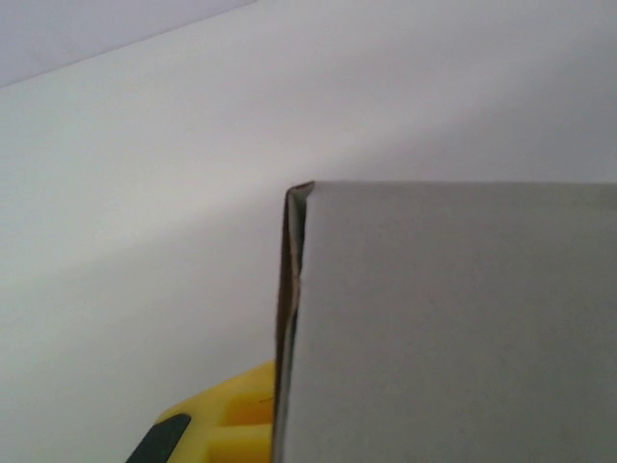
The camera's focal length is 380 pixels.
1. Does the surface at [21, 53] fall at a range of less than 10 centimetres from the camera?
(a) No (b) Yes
(a) No
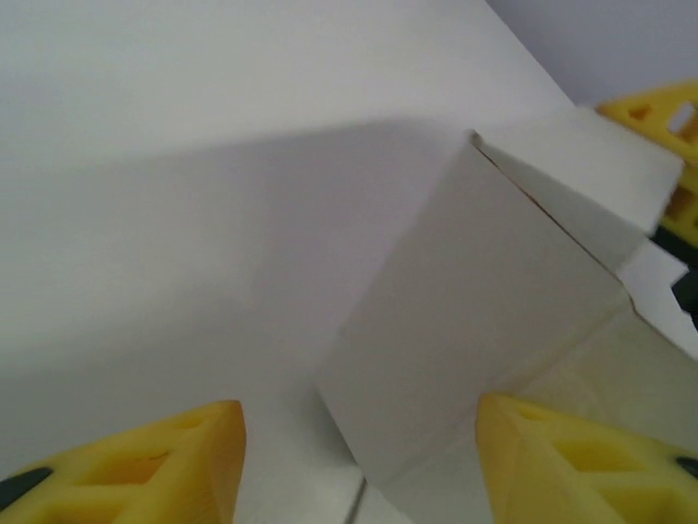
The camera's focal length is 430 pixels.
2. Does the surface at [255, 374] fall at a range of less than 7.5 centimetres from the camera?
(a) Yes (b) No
(b) No
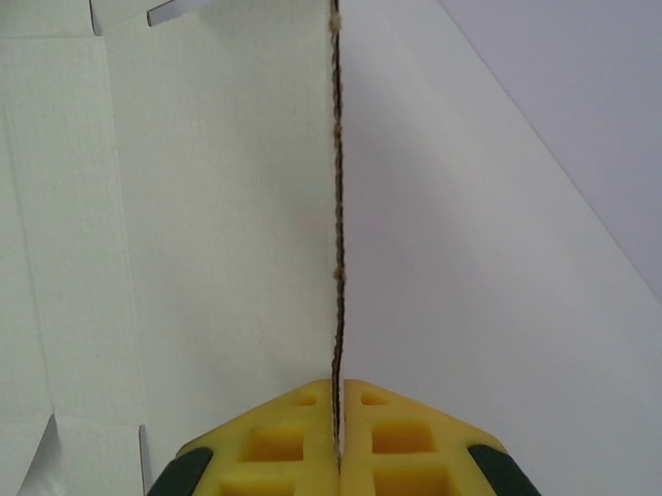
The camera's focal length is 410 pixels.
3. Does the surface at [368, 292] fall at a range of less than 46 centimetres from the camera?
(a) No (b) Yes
(b) Yes
